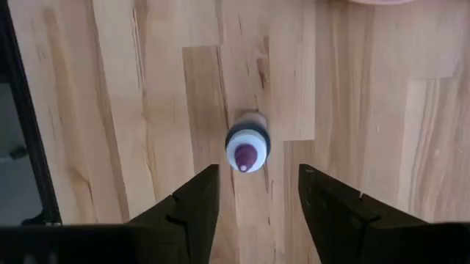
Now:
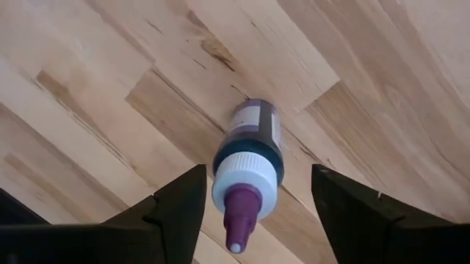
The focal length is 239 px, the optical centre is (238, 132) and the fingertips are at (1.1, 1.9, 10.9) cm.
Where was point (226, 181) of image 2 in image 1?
[238, 141]
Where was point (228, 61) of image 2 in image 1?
[265, 80]
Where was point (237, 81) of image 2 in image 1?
[260, 95]
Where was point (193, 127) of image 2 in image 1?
[209, 101]
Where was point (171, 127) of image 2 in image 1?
[196, 90]
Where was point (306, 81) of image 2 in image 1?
[296, 126]
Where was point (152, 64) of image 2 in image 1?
[219, 44]
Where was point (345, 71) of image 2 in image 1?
[319, 137]
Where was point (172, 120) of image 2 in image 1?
[201, 87]
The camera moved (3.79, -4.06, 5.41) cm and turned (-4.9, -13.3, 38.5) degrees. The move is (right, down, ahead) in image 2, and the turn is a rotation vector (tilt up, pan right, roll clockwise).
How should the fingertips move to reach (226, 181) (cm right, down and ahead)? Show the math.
In image 1: (238, 141)
Lens distortion: small
With the camera's turn undone = (238, 141) rotated by (4.9, 13.3, -38.5) degrees = (289, 102)
Shift in y = 102 - 181 = -79 px
Pixels from centre = 102 - 132 = -30 px
Depth = (focal length × move down - pixels from centre × move ahead) / shift = (239 × (-4.06) - (-30) × 5.41) / (-79) = (-970.34 - (-162.3)) / (-79) = -808.04 / (-79) = 10.2 cm
Right of the camera = (x - centre x) × depth / focal length = (226 - 238) × 10.2 / 239 = -0.5 cm
Down from the camera = (y - centre y) × depth / focal length = (181 - 132) × 10.2 / 239 = 2.1 cm
From the fingertips = (right, down, depth) - fingertips = (-0.5, 2.1, 10.2) - (1.1, 1.9, 10.9) = (-1.6, 0.2, -0.7) cm
Would closing now pinch that exact spot? yes
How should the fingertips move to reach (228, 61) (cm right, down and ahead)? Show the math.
In image 1: (265, 80)
Lens distortion: small
With the camera's turn undone = (265, 80) rotated by (4.9, 13.3, -38.5) degrees = (272, 33)
Shift in x = 272 - 228 = 44 px
Pixels from centre = 272 - 238 = 34 px
Depth = (focal length × move right - pixels from centre × move ahead) / shift = (239 × 3.79 - 34 × 5.41) / 44 = (905.81 - 183.94) / 44 = 721.87 / 44 = 16.4 cm
Right of the camera = (x - centre x) × depth / focal length = (228 - 238) × 16.4 / 239 = -0.7 cm
Down from the camera = (y - centre y) × depth / focal length = (61 - 132) × 16.4 / 239 = -4.9 cm
From the fingertips = (right, down, depth) - fingertips = (-0.7, -4.9, 16.4) - (1.1, 1.9, 10.9) = (-1.8, -6.8, 5.5) cm
Would closing now pinch that exact spot? no
